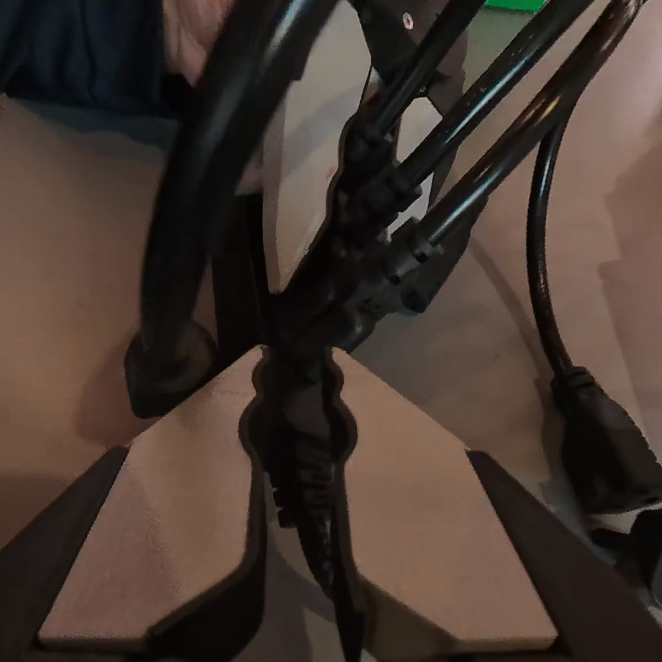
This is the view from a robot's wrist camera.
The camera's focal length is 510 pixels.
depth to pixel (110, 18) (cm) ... 25.9
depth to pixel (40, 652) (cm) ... 5.5
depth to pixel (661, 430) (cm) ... 24.1
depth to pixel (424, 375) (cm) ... 23.8
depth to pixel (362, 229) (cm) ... 16.6
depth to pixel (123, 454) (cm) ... 8.9
